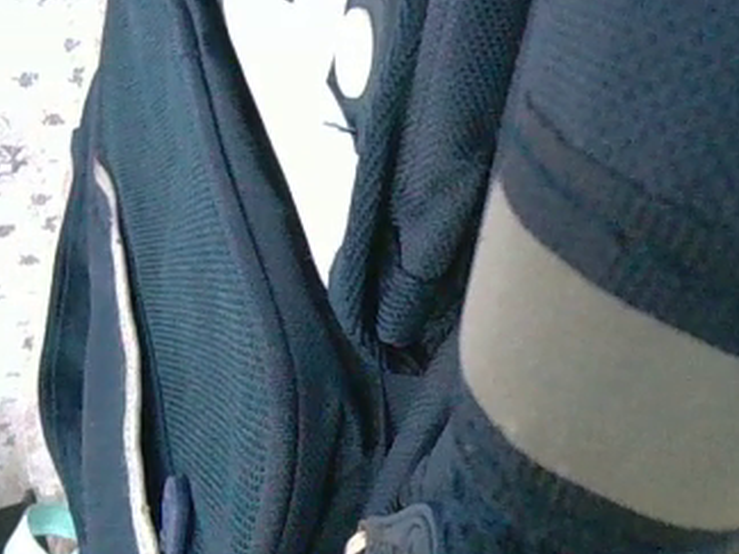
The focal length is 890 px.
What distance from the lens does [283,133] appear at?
18.2 cm

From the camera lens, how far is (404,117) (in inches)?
5.07

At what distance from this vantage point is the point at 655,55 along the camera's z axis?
0.163 ft

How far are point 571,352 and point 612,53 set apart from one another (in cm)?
1.8

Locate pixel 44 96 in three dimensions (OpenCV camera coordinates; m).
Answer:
(-0.189, -0.106, 0.558)

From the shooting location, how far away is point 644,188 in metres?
0.050

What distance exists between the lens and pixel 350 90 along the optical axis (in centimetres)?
14.9

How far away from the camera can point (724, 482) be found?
53 millimetres

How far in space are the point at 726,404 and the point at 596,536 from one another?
0.013 m

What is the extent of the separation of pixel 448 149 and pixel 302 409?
6.6 centimetres

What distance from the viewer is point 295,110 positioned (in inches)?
6.94

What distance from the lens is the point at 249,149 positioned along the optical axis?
0.197 m

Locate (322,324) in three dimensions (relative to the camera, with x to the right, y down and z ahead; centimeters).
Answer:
(-0.8, 0.9, 16.8)

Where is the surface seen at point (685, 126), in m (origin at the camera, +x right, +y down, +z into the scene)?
(0.018, -0.009, 0.048)

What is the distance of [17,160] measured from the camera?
0.583 metres
